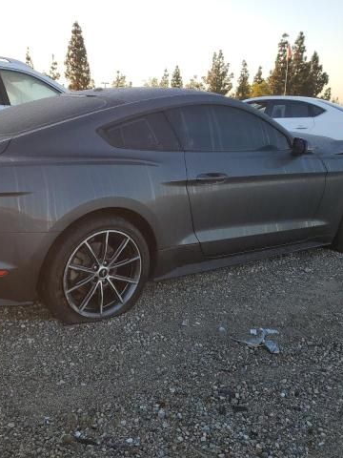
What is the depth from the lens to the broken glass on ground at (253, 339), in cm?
302.5
